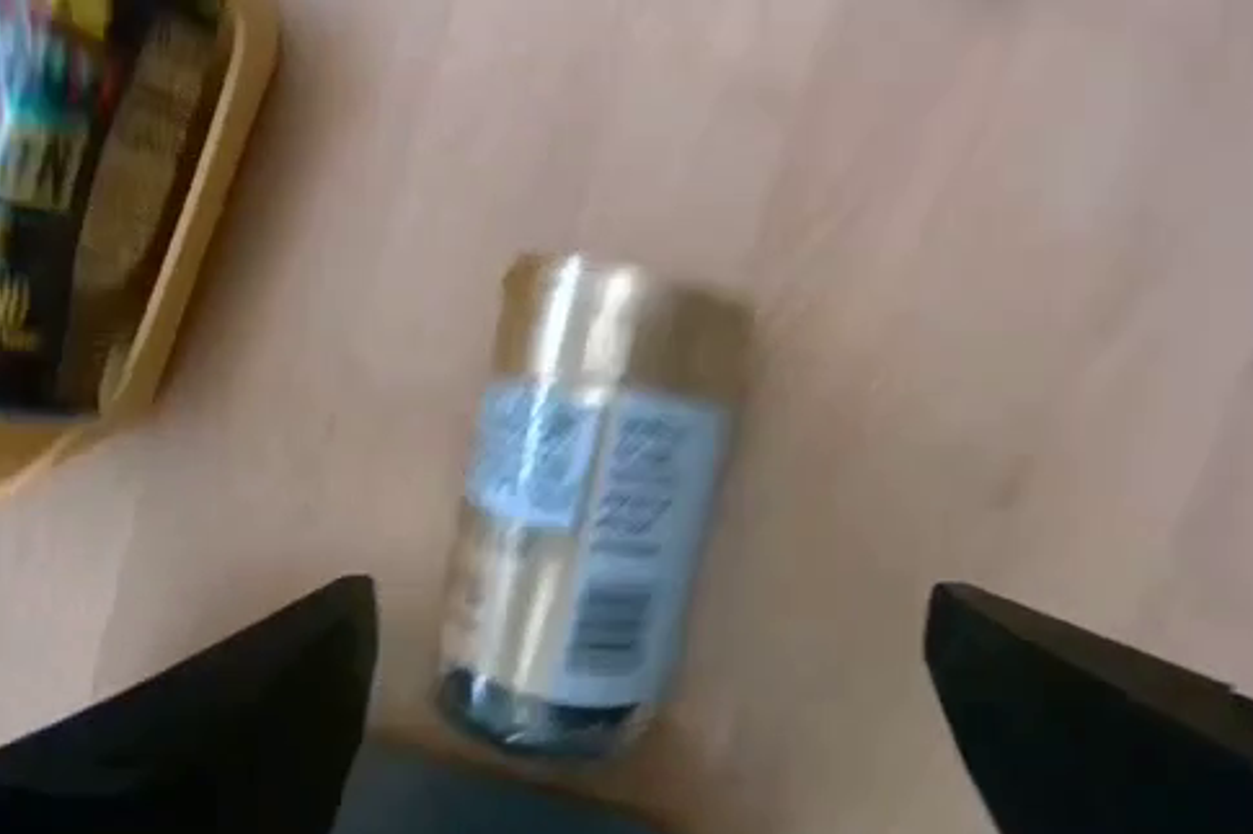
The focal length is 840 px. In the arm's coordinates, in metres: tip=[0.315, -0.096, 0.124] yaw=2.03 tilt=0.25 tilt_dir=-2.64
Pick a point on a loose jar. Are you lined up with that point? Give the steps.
Loose jar: pixel (574, 504)
Where the gripper would land: (607, 529)
Gap right in the picture: about -0.007 m
Gap up in the picture: about 0.004 m
Picture right, in the arm's axes = (cos(yaw), sin(yaw)) = (cos(2.03), sin(2.03)) = (-0.443, 0.896)
Picture up, in the arm's axes = (-sin(yaw), cos(yaw)) = (-0.896, -0.443)
Move = gap right * picture right + gap up * picture up = -0.007 * (-0.443, 0.896) + 0.004 * (-0.896, -0.443) = (0.000, -0.008) m
Goal = tip + move = (0.315, -0.096) + (0.000, -0.008) = (0.315, -0.104) m
Length of the move = sqrt(0.000^2 + (-0.008)^2) = 0.008 m
Lined up (within 0.02 m)? 0.008 < 0.02, so yes
